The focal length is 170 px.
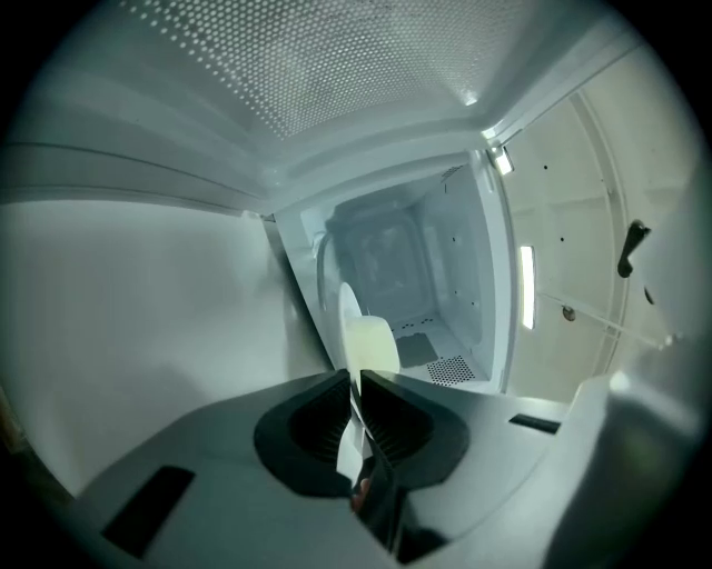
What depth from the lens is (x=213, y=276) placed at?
0.10 metres

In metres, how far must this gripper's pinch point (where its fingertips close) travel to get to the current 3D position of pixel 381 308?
0.34

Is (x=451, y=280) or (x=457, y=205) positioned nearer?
(x=457, y=205)

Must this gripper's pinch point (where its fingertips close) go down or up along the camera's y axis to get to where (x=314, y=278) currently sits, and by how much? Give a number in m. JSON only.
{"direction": "up", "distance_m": 0.063}

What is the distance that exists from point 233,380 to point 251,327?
0.146 feet

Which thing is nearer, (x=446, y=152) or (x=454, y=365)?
(x=446, y=152)

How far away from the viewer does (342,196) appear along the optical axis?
147 millimetres

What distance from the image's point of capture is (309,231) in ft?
0.54

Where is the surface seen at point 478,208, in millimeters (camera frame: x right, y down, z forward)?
(127, -80, 137)

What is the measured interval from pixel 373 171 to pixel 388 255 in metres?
0.29

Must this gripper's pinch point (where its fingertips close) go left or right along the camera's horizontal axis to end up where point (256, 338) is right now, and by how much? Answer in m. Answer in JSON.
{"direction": "left", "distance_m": 0.087}

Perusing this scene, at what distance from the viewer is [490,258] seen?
5.75 inches

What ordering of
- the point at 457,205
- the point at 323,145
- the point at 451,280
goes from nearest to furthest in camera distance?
the point at 323,145, the point at 457,205, the point at 451,280

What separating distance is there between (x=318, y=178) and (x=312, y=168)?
0.01 m

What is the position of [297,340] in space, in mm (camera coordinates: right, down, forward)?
(-62, 59, 176)

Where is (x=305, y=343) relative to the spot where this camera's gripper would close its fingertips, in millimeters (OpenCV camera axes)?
(-65, 14, 79)

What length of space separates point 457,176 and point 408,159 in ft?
0.25

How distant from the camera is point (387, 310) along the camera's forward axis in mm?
439

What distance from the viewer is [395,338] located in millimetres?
381

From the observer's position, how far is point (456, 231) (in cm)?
23.1

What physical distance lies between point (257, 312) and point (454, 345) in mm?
329

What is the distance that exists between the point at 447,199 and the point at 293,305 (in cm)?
24.3

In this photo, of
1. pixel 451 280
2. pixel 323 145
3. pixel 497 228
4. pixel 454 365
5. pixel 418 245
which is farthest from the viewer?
pixel 418 245

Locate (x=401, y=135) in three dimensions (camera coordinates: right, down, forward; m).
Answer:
(0.031, -0.099, 0.084)

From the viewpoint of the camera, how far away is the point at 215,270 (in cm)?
9.9

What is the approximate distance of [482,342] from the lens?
0.20 metres

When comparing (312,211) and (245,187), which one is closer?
(245,187)
